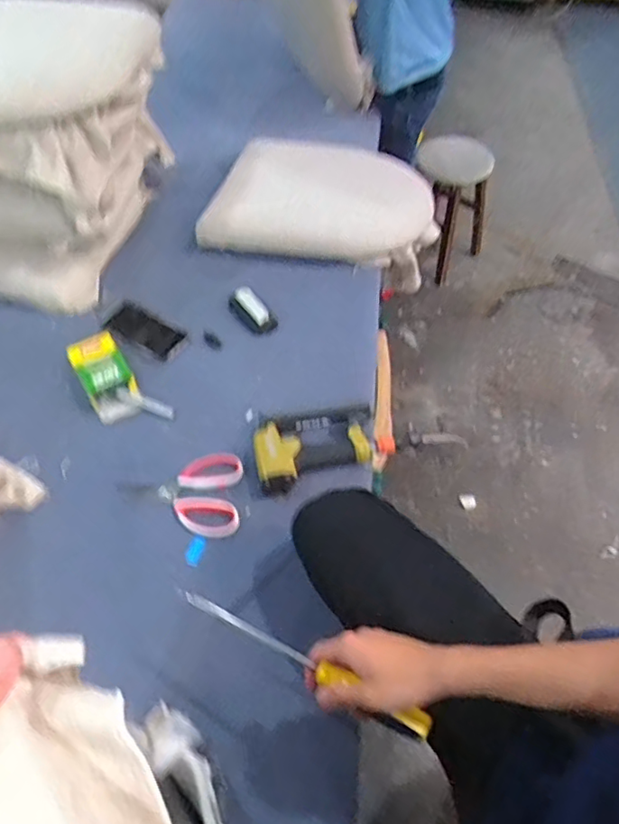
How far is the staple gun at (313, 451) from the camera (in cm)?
89.5
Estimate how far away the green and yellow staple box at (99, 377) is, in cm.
97.3
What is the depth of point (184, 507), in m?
0.85
